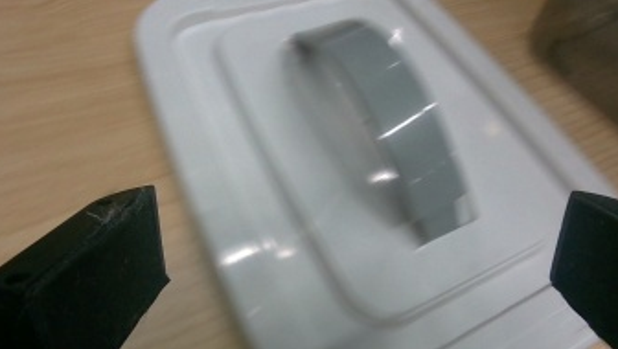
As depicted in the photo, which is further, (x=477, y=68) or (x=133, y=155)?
(x=477, y=68)

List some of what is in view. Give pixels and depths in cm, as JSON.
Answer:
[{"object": "white lid", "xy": [344, 197], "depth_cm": 17.4}]

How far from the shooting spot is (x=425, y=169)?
0.146 metres

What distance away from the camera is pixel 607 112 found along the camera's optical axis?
216mm

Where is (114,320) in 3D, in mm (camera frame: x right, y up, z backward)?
(-34, -26, -70)

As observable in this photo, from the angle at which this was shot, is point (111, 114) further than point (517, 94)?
No

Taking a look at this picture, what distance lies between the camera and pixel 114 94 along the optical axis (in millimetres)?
195

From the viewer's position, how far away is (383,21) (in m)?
0.243

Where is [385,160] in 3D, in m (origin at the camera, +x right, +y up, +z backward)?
(0.028, 0.005, -0.147)

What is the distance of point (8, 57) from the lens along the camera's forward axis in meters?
0.202

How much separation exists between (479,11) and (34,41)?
0.258 m

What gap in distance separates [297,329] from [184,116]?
0.111 m

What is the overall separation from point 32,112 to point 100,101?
0.029m

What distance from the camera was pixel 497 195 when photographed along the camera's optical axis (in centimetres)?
18.1

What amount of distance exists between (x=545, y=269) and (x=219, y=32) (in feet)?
0.658

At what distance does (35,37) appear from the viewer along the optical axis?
0.693 feet

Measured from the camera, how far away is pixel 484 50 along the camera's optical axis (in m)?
0.238

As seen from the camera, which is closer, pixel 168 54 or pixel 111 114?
pixel 111 114
